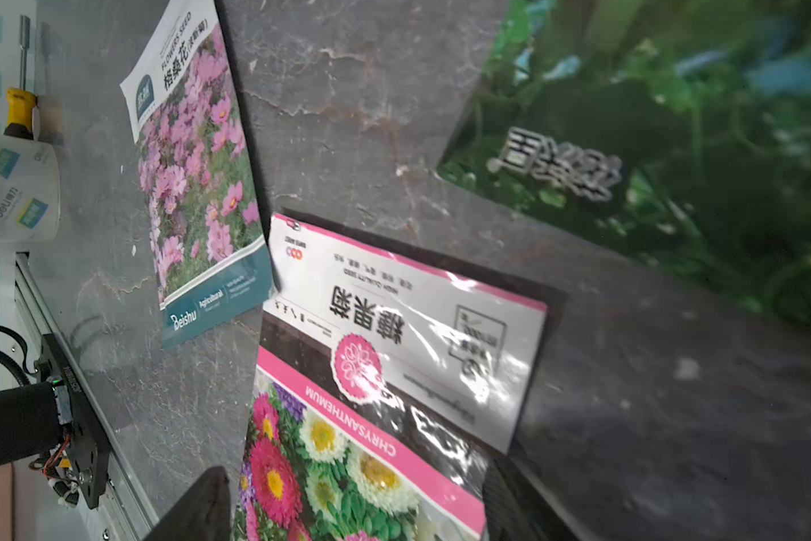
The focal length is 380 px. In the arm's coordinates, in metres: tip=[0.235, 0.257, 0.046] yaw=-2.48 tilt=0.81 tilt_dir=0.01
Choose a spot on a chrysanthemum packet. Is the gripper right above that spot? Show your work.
Chrysanthemum packet: at (367, 422)
Where the gripper would land: (430, 448)
Gap right in the picture ≈ -0.026 m
Gap up in the picture ≈ 0.002 m
Picture right, in the arm's axes = (cos(yaw), sin(yaw)) = (cos(-2.48), sin(-2.48)) = (-0.789, -0.614)
Picture up, in the arm's axes = (-sin(yaw), cos(yaw)) = (0.614, -0.789)
Move = gap right × picture right + gap up × picture up = -0.026 × (-0.789, -0.614) + 0.002 × (0.614, -0.789) = (0.022, 0.014) m
New position = tip + move = (0.235, 0.257) + (0.022, 0.014) = (0.257, 0.271) m
Distance to move = √(0.022² + 0.014²) = 0.026 m
Lined up (within 0.02 m)? 0.026 ≥ 0.02, so no
